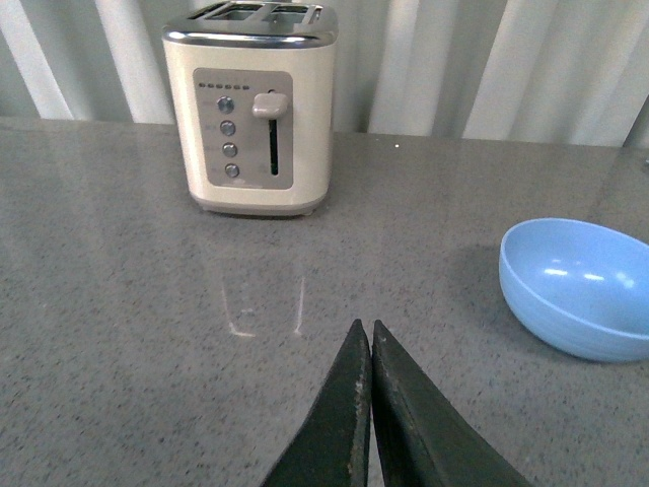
<question>Let me check the distance from the cream toaster at x=255, y=113 to the spot at x=137, y=215. [m] Answer in JSON.</question>
<answer>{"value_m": 0.198}</answer>
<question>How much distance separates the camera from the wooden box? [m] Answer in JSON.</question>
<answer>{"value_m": null}</answer>
<question>How far is the spot at x=638, y=250 from where the picture was taken? [m] Answer in JSON.</question>
<answer>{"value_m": 0.314}</answer>
